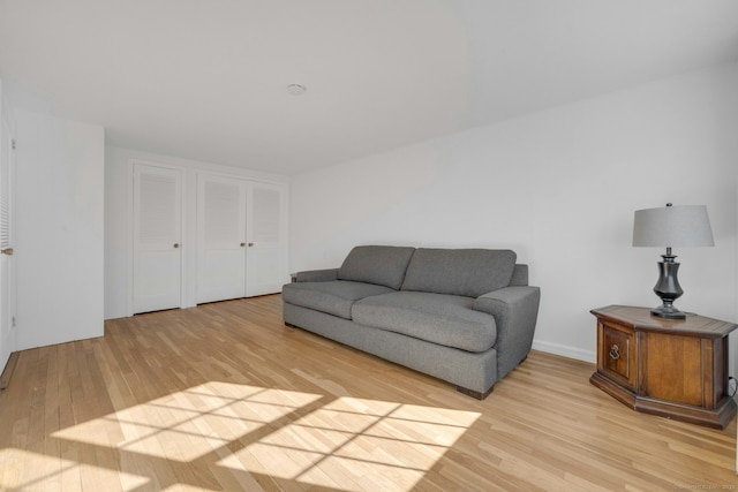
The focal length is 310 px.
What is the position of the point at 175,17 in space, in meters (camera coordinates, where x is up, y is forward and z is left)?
(1.19, 1.60, 1.00)

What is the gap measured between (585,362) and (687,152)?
171cm

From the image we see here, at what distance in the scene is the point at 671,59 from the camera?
6.52 ft

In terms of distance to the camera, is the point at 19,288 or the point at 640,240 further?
the point at 19,288

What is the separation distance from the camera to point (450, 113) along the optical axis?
9.32 feet

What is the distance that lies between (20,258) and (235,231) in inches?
95.9

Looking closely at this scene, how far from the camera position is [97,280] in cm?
313

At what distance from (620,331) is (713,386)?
1.47 feet

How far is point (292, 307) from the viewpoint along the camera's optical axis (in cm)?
338

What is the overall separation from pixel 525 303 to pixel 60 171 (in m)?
4.31

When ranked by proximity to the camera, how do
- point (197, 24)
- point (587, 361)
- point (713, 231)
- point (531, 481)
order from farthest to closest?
point (587, 361) > point (713, 231) > point (197, 24) > point (531, 481)

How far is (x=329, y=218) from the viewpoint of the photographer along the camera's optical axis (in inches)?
194

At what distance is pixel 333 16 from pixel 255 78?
0.89 m

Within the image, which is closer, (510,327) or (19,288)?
(510,327)

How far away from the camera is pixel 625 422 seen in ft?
5.61

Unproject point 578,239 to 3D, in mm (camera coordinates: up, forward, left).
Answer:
(58, 2598, -1763)

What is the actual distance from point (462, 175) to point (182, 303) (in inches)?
162

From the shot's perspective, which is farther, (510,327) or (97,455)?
(510,327)

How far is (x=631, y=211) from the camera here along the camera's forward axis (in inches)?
92.7

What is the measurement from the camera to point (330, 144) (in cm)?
378

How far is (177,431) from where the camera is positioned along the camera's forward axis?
160cm

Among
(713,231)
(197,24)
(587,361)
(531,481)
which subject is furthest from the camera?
(587,361)

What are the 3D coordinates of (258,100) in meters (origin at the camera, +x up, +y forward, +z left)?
(1.21, 2.57, 0.92)
